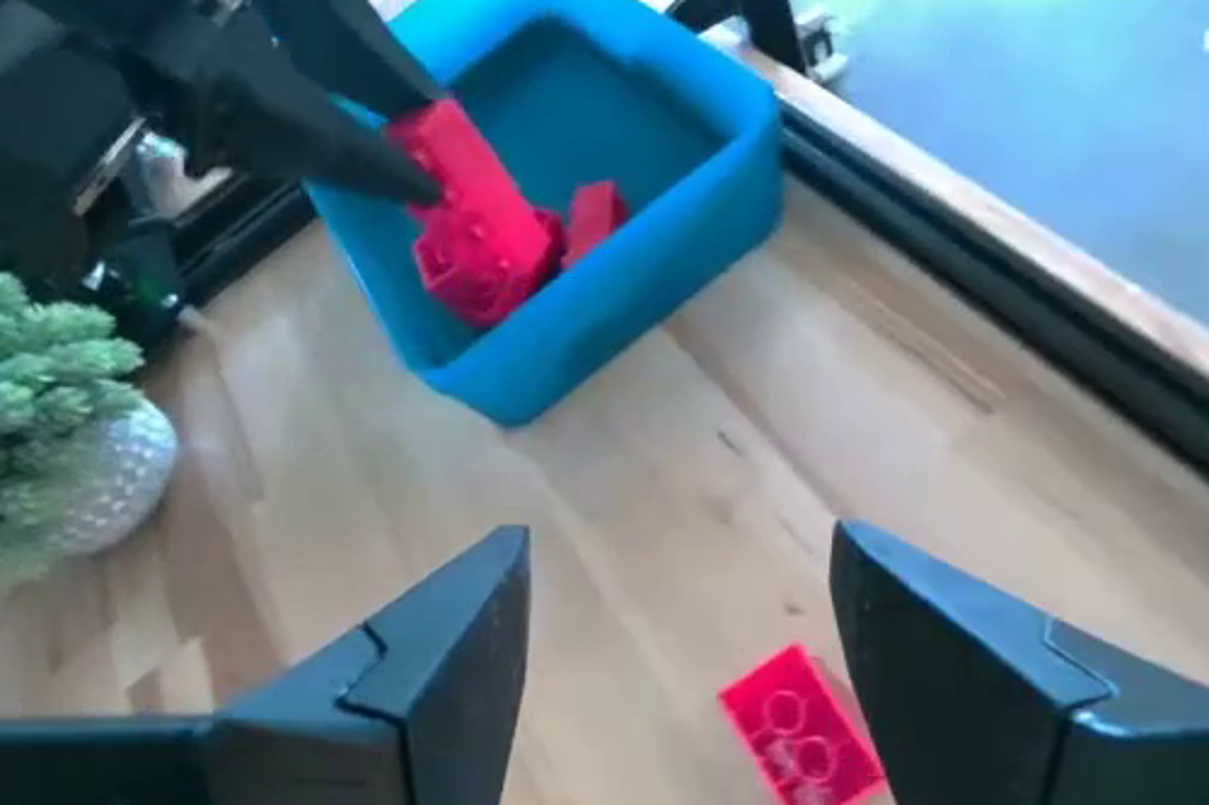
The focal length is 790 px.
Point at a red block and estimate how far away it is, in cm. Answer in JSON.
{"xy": [818, 760], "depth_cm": 23.6}
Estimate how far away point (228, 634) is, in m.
0.36
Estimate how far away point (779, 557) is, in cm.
28.7
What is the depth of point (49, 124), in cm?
21.9
